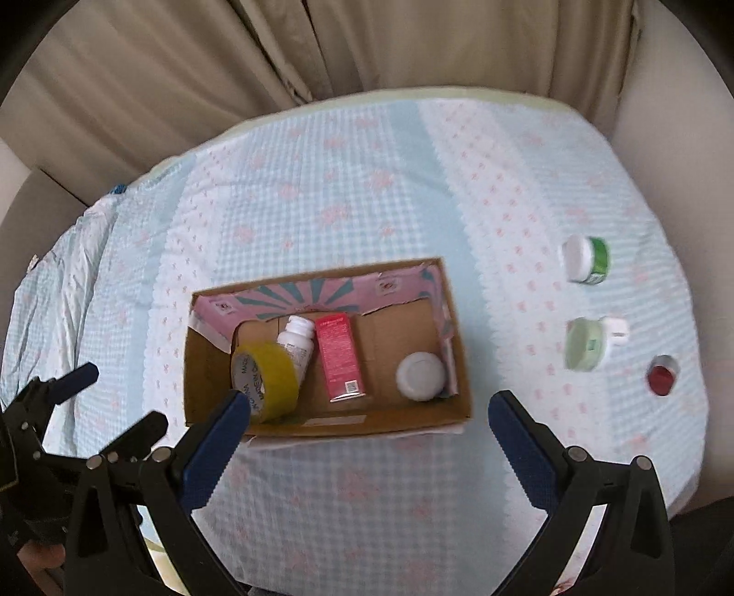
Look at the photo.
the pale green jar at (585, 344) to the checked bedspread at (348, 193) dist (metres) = 0.43
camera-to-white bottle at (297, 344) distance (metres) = 0.33
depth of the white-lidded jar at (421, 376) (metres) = 0.30
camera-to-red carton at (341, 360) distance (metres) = 0.33
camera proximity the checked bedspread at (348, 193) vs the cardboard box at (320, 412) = cardboard box
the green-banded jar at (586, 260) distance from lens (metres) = 0.30
